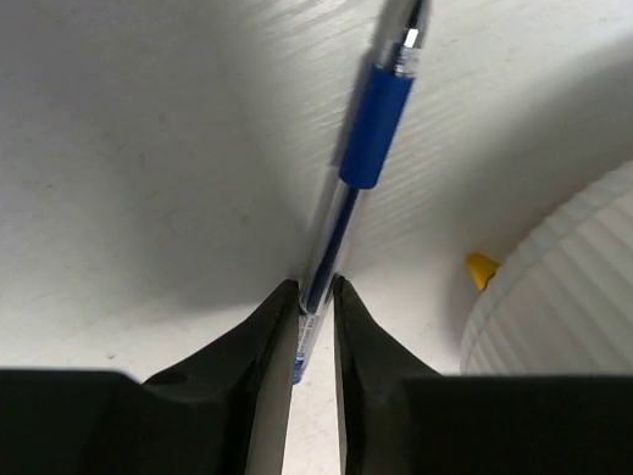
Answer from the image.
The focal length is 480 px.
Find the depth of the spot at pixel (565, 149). About 13.9 centimetres.
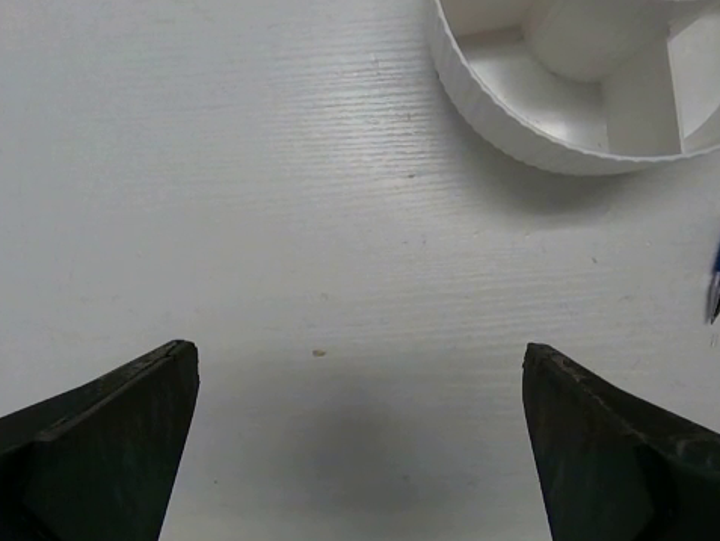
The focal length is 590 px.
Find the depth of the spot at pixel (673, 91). About 19.2 centimetres.
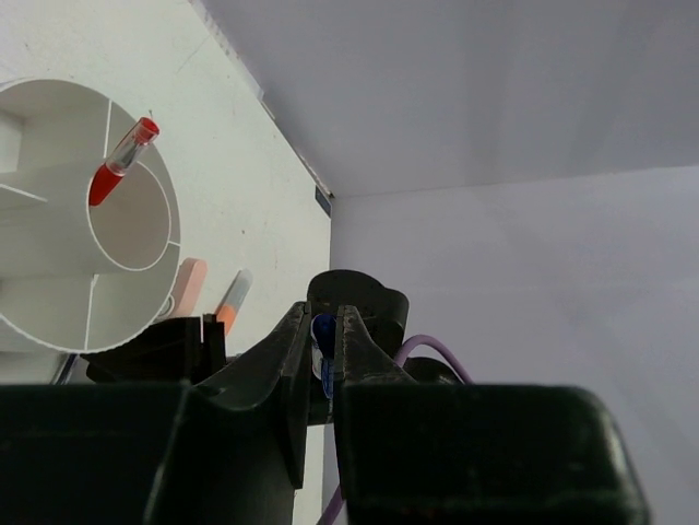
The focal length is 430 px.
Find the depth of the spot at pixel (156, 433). About 3.3 centimetres.
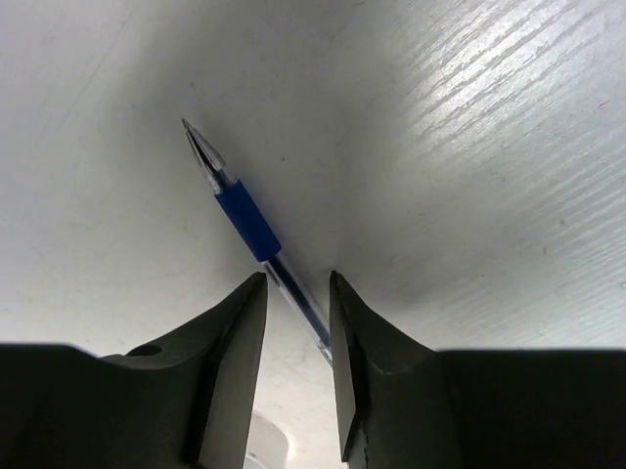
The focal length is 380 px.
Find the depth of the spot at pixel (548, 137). About 11.0 centimetres.
